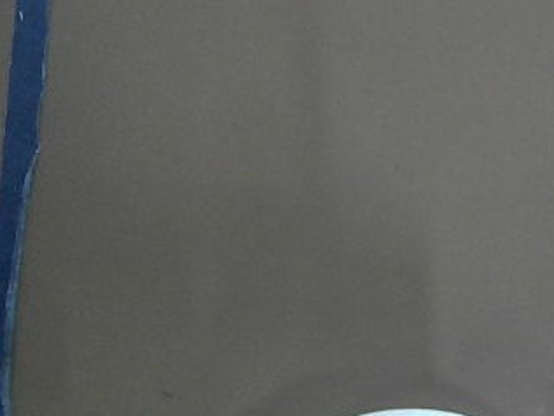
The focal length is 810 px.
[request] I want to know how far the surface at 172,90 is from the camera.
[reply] Approximately 8.6 in
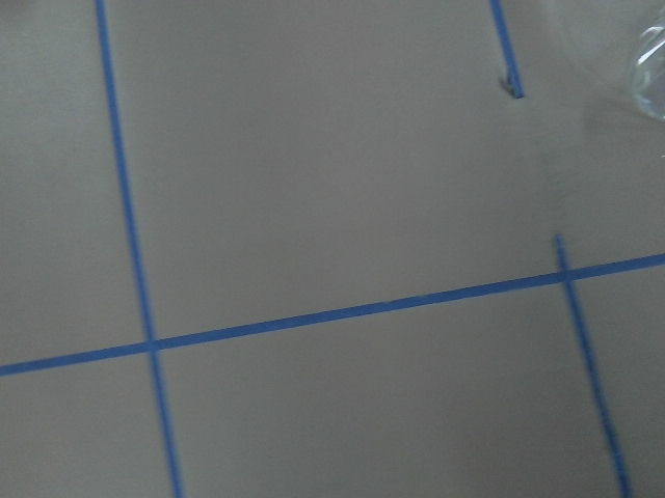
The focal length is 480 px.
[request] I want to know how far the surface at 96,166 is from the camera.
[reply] Approximately 19.2 in
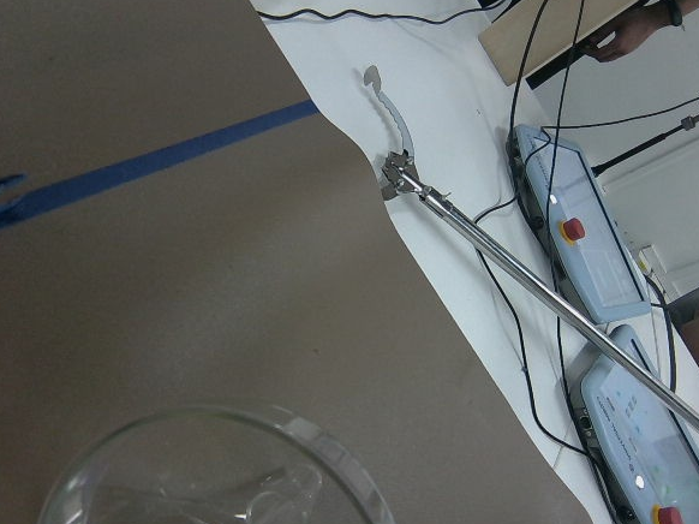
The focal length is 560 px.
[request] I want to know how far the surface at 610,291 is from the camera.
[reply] Approximately 30.0 in
